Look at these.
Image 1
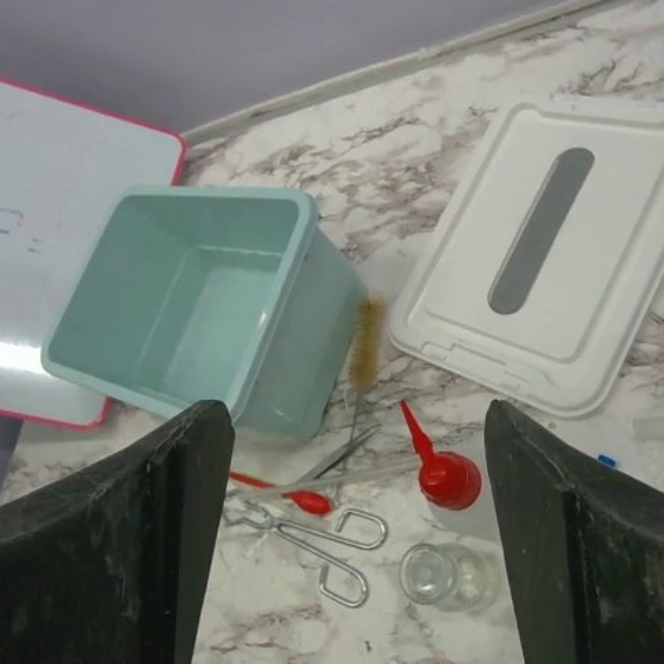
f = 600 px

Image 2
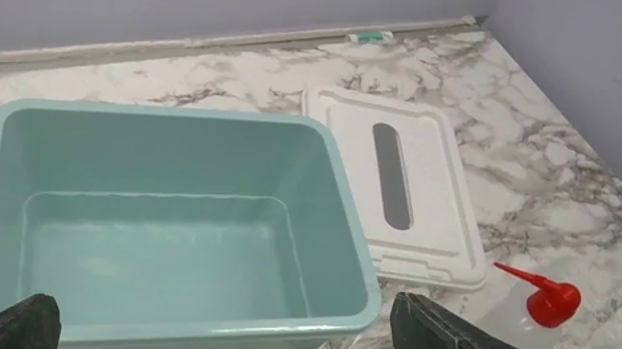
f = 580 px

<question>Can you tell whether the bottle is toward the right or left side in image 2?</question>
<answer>Right</answer>
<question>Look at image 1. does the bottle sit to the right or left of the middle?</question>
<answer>Right</answer>
